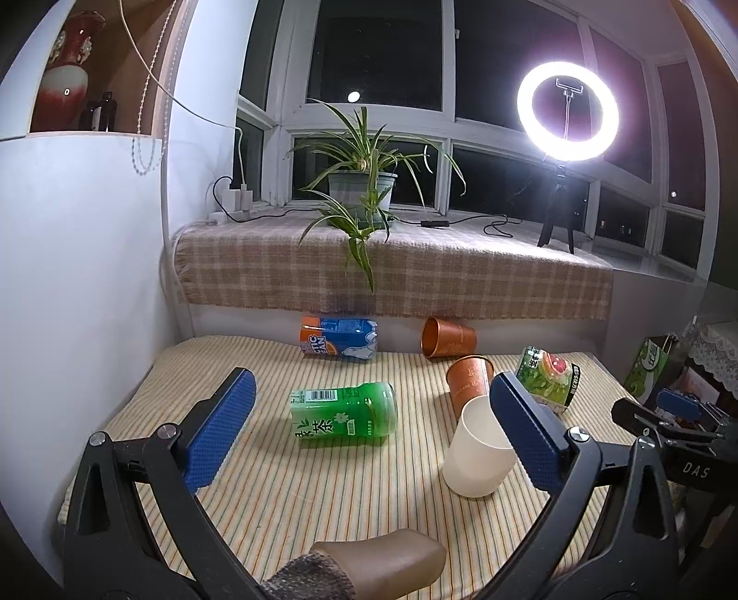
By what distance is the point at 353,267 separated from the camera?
0.466 m

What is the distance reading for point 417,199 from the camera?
3.916ft

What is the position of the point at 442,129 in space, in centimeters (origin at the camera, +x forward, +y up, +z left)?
(103.8, 69.5, -31.2)

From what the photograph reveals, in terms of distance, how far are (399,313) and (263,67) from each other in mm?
1143

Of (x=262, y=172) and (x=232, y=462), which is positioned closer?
(x=232, y=462)

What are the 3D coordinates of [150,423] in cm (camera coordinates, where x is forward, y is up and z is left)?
(26.1, -17.2, 28.8)

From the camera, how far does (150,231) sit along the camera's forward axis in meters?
0.398

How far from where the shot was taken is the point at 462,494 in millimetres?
226

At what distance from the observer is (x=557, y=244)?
1.995 feet

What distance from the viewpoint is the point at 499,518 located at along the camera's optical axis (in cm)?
19.7

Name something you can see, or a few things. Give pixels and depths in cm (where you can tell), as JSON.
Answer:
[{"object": "potted plant", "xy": [362, 184]}, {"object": "striped tablecloth", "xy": [322, 489], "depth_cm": 23.6}, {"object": "green tea bottle", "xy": [343, 415], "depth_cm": 28.5}, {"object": "orange paper cup", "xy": [466, 380], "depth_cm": 34.1}, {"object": "blue-orange bottle", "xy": [339, 339], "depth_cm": 44.2}, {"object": "cream plastic cup", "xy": [477, 447], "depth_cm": 20.3}]

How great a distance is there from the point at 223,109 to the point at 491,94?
3.682 ft

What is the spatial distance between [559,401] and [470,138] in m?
1.120

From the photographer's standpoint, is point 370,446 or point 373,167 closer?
point 370,446

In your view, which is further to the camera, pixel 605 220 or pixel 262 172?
pixel 605 220

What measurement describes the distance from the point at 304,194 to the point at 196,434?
1.236 m

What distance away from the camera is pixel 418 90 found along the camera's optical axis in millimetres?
990

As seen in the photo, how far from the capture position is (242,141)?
2.815ft
